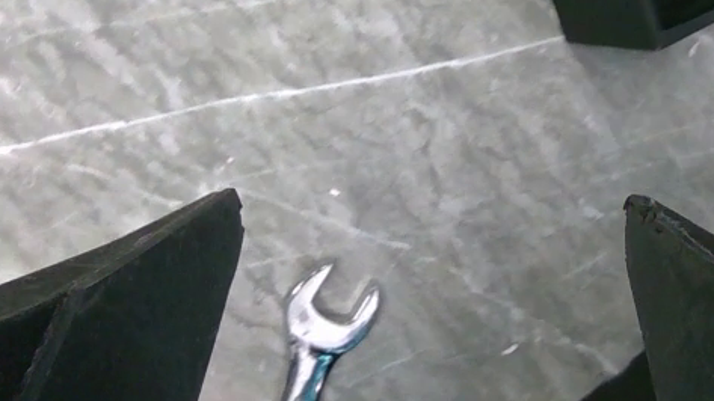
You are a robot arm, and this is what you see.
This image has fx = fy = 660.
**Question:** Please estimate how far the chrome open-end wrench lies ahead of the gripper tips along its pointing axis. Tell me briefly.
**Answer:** I'd say 3.9 cm.

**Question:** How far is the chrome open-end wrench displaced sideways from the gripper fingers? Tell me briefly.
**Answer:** From here, 5.5 cm to the left.

